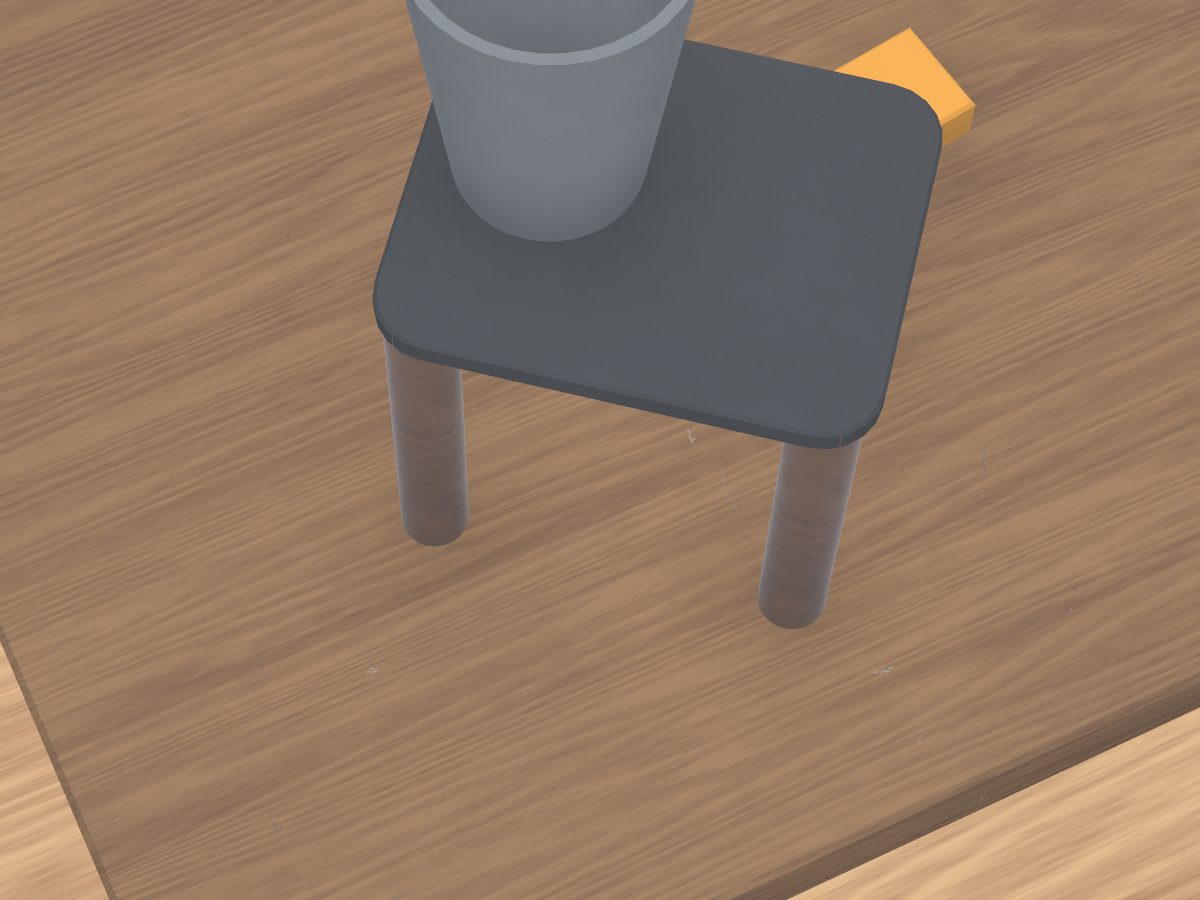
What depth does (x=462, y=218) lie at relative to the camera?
71.4cm

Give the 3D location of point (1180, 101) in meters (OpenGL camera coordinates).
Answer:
(0.172, 0.103, -0.874)

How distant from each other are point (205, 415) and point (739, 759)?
178 millimetres

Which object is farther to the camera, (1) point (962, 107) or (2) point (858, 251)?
(1) point (962, 107)

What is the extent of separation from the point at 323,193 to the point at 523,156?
0.645 ft

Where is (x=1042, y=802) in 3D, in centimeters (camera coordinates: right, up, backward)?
(23.2, -18.5, -154.4)

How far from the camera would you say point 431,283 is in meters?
0.71

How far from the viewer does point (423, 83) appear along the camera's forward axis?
34.31 inches

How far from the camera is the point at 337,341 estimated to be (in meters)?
0.83

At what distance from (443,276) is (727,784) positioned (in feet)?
0.54

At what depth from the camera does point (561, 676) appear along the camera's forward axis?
790mm

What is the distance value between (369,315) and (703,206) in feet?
0.50

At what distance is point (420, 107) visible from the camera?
0.87 meters

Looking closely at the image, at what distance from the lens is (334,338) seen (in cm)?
83.4

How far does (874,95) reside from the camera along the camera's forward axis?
73.2 cm

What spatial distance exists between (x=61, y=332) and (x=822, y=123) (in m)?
0.24

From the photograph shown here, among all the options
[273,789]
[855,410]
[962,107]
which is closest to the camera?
[855,410]

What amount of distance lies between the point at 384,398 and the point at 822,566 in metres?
0.14

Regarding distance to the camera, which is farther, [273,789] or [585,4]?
[273,789]

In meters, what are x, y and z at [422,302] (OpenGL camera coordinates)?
(-0.042, 0.035, -0.704)

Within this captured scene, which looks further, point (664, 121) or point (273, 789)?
point (273, 789)

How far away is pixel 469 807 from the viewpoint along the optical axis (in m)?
0.77

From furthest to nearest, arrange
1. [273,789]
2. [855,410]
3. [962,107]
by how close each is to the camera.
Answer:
[962,107], [273,789], [855,410]
